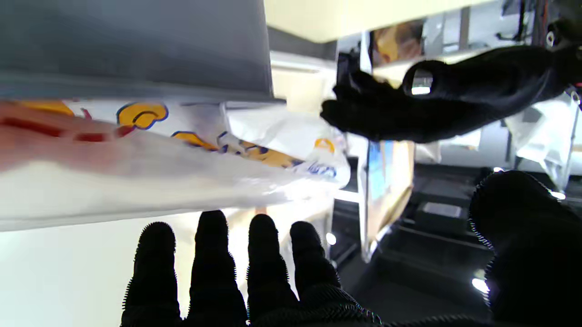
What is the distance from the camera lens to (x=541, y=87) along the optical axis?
0.176m

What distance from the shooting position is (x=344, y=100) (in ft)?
0.810

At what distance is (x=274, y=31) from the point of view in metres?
0.699

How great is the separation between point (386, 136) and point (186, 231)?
42.2cm

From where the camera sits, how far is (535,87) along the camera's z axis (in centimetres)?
17.1

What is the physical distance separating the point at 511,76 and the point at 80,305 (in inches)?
22.34

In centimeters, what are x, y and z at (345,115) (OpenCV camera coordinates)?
(5.9, -4.7, 23.3)

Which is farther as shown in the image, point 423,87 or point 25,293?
point 25,293

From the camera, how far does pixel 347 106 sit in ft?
0.779

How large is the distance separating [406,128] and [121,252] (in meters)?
0.459

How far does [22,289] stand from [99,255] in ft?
0.300

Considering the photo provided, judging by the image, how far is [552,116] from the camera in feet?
4.333

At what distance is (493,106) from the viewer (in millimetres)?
177

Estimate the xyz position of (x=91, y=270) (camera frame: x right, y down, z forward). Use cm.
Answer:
(-29.6, 16.3, 37.9)

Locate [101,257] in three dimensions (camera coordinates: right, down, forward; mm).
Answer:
(-287, 147, 389)

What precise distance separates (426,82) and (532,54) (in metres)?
0.079

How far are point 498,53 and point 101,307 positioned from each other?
573mm

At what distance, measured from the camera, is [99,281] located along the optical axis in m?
0.387

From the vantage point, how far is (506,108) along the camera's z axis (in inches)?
7.08
